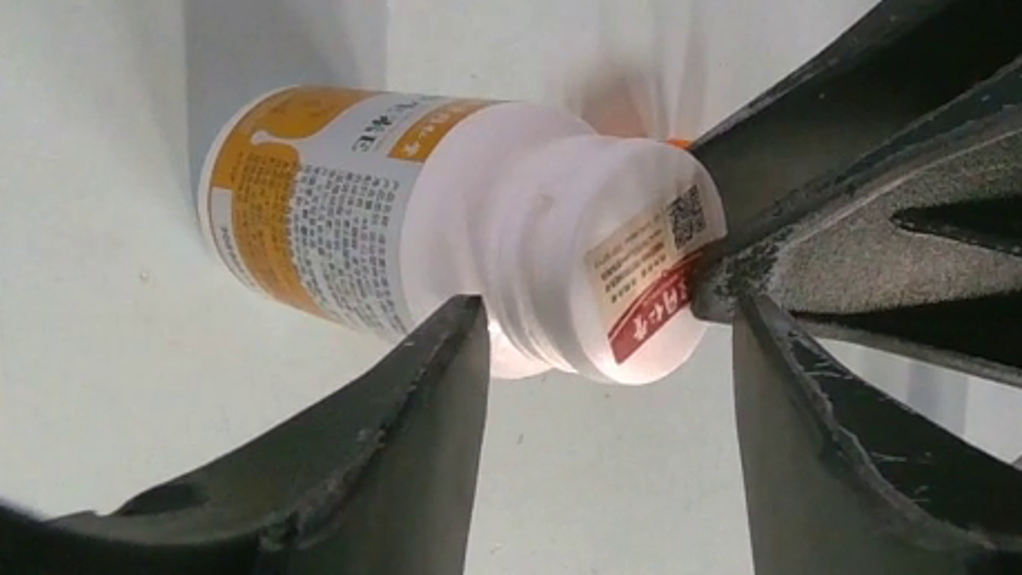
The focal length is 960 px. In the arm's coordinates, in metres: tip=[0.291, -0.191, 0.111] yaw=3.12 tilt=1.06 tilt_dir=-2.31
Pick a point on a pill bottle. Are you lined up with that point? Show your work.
Pill bottle: pixel (392, 203)
Spot straight below the gripper: (609, 317)
Error right in the image ≈ -0.011 m
Error up in the image ≈ 0.016 m
Image right, in the arm's axes = (cos(yaw), sin(yaw)) = (cos(3.12), sin(3.12)) = (-1.000, 0.022)
Image up, in the arm's axes = (-sin(yaw), cos(yaw)) = (-0.022, -1.000)
Move = error right * image right + error up * image up = -0.011 * (-1.000, 0.022) + 0.016 * (-0.022, -1.000) = (0.011, -0.016) m
New position = tip + move = (0.291, -0.191) + (0.011, -0.016) = (0.302, -0.207) m
Distance to move = sqrt(0.011^2 + (-0.016)^2) = 0.019 m
Lined up (within 0.02 m)? 0.019 < 0.02, so yes
